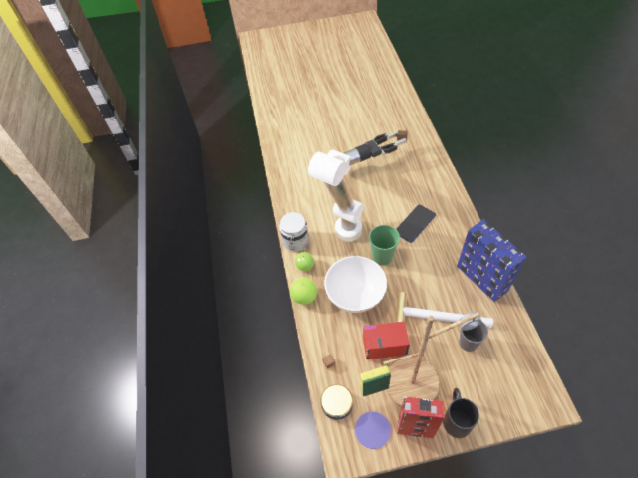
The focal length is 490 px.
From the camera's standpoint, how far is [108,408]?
1.955 m

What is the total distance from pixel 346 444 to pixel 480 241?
0.646m

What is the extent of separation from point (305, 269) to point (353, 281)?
15.2 cm

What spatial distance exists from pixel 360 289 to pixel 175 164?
932mm

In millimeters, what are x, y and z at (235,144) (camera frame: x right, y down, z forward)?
(-471, -533, 2770)

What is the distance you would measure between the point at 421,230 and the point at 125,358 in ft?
4.461

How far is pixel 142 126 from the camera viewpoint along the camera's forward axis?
1.555 m

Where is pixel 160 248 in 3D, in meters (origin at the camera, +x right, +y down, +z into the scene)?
(-0.464, 0.028, 1.440)

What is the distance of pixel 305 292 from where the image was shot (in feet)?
4.659

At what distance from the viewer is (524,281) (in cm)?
216.0

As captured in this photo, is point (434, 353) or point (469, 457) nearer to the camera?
point (434, 353)

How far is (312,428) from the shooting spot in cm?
186.0

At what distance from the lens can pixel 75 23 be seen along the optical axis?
242.1 cm

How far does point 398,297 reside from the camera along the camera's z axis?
4.743 ft

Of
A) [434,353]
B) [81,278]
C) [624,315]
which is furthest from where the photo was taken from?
[81,278]

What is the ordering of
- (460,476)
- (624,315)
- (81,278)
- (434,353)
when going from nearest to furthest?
(434,353)
(460,476)
(624,315)
(81,278)

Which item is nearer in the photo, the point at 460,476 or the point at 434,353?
the point at 434,353

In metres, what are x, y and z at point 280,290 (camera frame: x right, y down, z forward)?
(-0.174, 0.233, 2.213)

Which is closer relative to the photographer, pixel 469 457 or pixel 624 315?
pixel 469 457

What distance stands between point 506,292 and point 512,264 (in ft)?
0.637

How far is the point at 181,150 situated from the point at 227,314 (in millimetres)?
742

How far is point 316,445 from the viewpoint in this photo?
182.4 cm

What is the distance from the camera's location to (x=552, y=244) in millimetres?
2260
